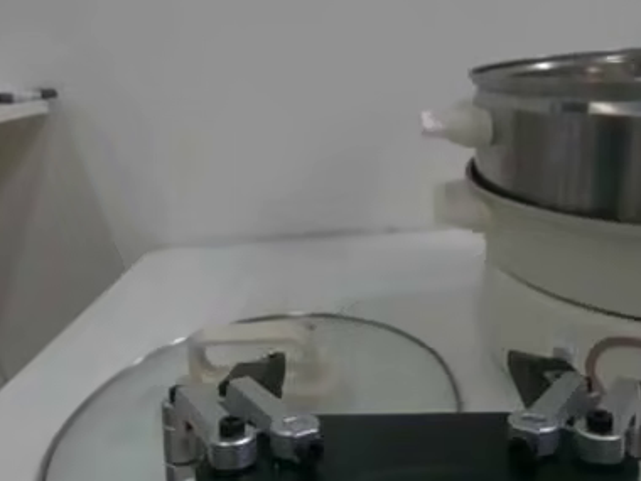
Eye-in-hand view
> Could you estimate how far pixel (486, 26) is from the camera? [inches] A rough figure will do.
It's 25 in away.
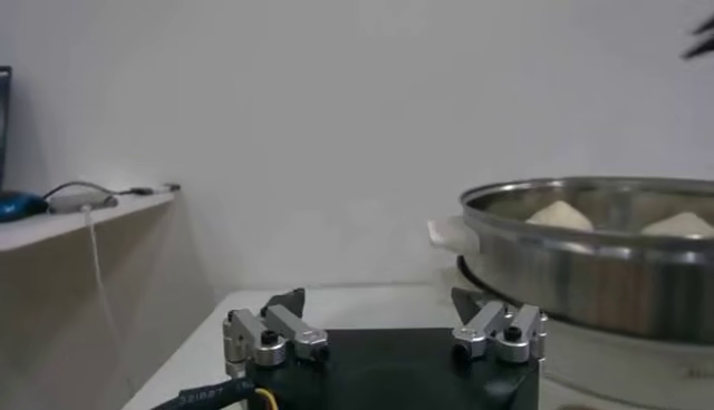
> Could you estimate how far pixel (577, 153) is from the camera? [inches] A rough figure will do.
It's 26 in away.
